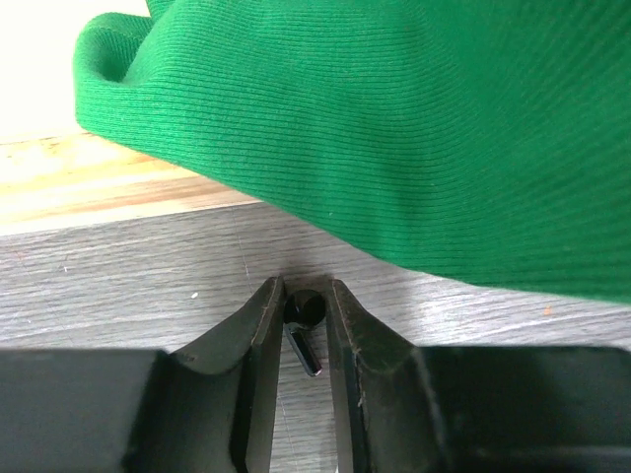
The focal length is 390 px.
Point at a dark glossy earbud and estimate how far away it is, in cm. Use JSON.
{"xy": [306, 307], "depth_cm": 13.9}
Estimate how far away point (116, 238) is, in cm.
15.4
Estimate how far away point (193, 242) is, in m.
0.153
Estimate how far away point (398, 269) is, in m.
0.152
